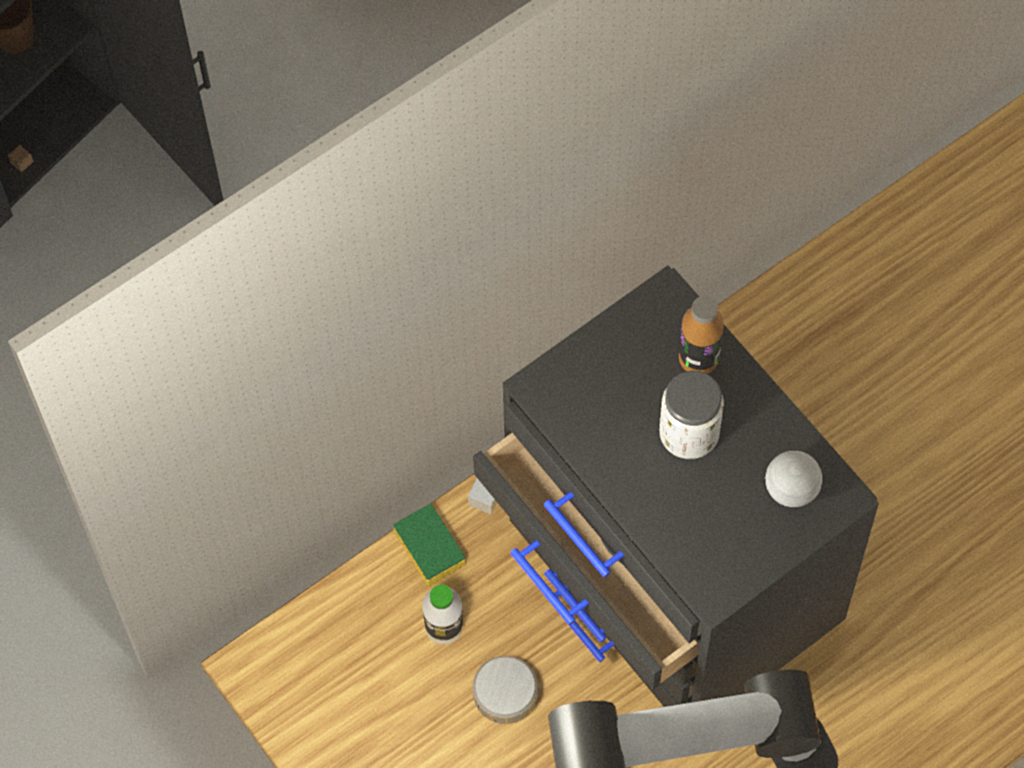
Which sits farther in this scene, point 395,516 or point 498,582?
point 395,516

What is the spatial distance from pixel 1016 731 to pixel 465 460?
124.1 centimetres

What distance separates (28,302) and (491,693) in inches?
56.39

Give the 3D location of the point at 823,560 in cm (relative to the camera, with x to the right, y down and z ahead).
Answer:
(37.6, 21.3, 355.0)

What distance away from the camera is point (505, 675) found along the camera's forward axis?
383.8 cm

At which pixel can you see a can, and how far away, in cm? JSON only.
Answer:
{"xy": [505, 689], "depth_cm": 383.0}

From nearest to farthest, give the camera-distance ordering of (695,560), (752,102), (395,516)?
(695,560) < (752,102) < (395,516)

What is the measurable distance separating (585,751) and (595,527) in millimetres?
423

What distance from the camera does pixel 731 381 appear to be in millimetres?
3575

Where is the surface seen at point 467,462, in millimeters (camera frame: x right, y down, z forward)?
(-72, 128, 4780)

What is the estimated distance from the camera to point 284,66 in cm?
507.6

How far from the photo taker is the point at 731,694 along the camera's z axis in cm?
379.8

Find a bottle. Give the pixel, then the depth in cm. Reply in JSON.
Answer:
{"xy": [701, 336], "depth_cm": 348.2}

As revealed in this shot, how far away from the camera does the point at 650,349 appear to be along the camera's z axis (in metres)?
3.593

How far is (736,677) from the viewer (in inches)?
147.20

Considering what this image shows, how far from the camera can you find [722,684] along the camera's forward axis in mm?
3717

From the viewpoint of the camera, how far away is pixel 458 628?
12.674 feet

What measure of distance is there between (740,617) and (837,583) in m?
0.246

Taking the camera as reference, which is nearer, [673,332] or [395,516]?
[673,332]
